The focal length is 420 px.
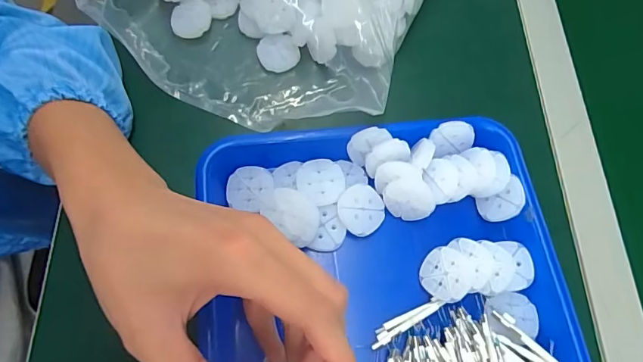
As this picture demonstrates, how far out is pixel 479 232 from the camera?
12.58 inches

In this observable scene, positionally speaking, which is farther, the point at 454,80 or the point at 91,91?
the point at 454,80

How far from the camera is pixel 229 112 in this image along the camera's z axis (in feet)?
1.150

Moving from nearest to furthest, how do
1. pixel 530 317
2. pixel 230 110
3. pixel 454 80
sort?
pixel 530 317, pixel 230 110, pixel 454 80

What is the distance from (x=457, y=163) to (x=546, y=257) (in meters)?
0.091

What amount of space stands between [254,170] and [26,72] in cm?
16.0

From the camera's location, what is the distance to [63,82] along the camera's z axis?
0.932 feet

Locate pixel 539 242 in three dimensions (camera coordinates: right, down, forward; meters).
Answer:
(0.158, 0.045, 0.305)

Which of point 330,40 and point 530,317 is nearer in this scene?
point 530,317

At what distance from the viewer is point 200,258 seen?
187 mm

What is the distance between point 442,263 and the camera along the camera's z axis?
29.9cm

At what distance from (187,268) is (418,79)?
0.900 feet

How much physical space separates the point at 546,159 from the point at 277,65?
25.0cm

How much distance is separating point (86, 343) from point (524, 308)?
319 mm

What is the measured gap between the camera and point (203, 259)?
18.6 cm

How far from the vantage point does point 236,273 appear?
182 mm

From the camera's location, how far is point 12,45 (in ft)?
0.925

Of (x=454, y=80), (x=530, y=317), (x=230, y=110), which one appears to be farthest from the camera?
(x=454, y=80)

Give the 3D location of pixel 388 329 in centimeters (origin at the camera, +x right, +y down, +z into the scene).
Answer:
(4.6, 10.1, 28.9)

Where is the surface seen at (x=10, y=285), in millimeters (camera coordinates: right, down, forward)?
(-289, 97, 393)

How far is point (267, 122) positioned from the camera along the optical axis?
1.161ft

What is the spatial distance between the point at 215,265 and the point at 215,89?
8.42 inches
